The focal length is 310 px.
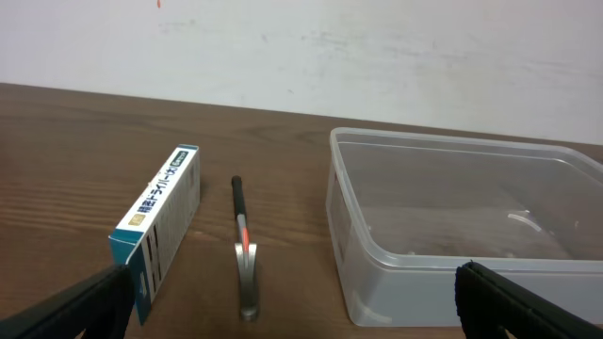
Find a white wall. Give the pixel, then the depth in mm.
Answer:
(378,56), 545 mm

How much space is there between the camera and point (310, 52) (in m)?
0.533

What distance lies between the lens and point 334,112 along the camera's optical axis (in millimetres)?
602

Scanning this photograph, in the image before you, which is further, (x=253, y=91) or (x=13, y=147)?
(x=253, y=91)

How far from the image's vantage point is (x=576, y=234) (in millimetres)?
352

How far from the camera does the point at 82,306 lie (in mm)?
68

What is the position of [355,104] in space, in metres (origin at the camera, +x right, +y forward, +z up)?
(0.101, 0.595, 0.127)

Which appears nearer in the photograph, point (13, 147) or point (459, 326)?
point (459, 326)

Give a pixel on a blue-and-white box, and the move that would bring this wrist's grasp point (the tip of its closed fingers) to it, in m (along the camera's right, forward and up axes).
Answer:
(157,226), offset (-0.109, 0.135, -0.009)

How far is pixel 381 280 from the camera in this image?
0.668 feet

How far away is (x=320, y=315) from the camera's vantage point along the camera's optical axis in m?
0.258

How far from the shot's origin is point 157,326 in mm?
233

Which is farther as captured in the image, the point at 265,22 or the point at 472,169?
the point at 265,22

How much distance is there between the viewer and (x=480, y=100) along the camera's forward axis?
0.605 metres

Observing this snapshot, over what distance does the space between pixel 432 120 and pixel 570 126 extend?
0.306 m

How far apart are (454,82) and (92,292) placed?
25.34 inches

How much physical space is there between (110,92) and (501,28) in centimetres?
72.1

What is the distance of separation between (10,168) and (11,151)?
0.143 feet

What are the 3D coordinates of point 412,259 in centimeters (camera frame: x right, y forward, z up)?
(7.0, 19.7, -5.8)
